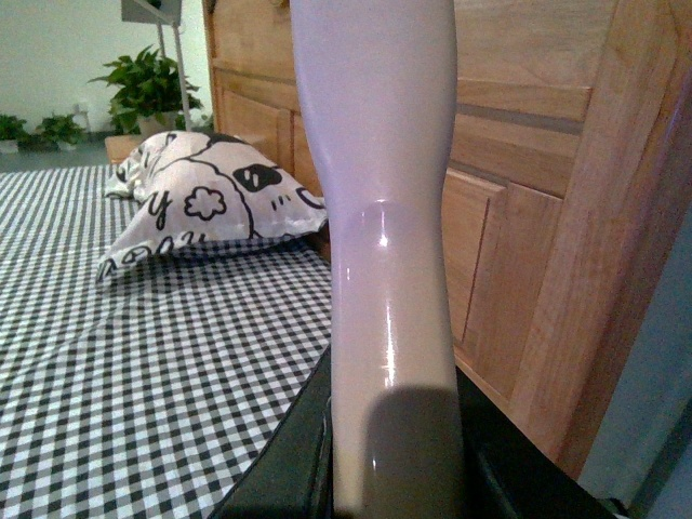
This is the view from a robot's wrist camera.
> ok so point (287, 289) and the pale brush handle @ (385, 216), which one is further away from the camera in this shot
Point (287, 289).
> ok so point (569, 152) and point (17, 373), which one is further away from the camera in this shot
Point (17, 373).
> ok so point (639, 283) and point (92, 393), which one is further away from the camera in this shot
Point (92, 393).
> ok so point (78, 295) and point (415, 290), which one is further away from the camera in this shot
Point (78, 295).
